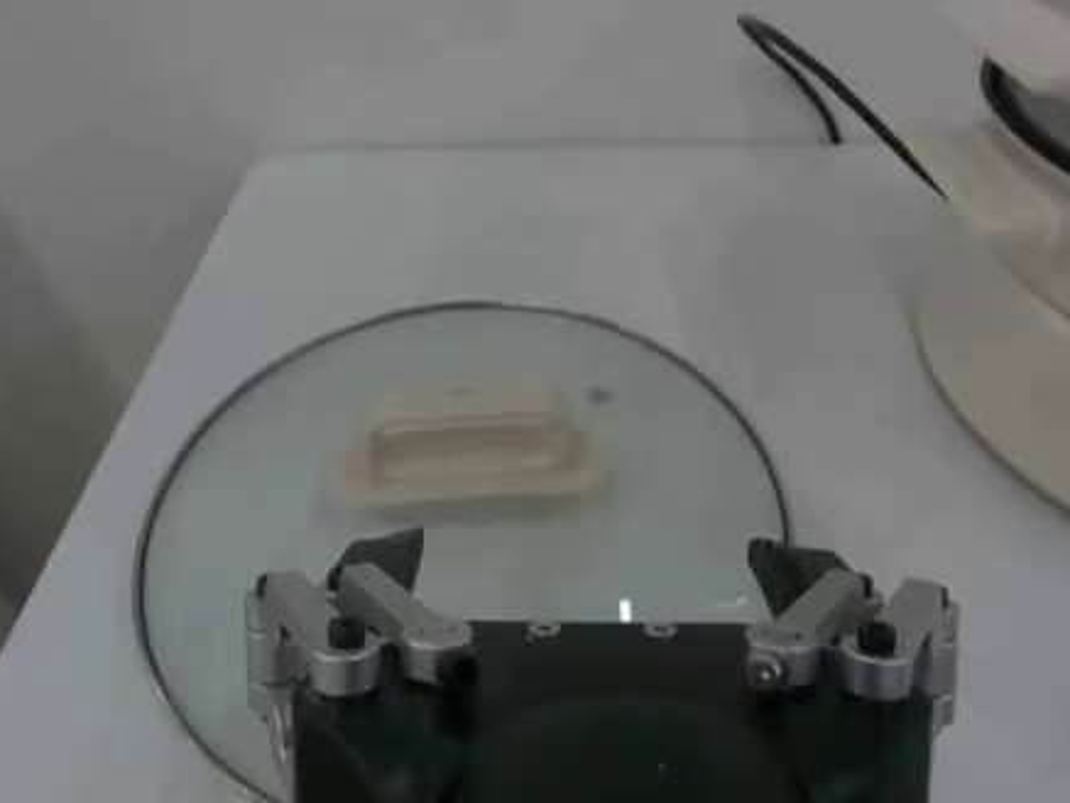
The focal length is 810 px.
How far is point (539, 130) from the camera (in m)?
0.59
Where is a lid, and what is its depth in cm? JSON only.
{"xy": [500, 427], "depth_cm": 31.7}
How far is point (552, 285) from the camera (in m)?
0.47
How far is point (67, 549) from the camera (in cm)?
32.7
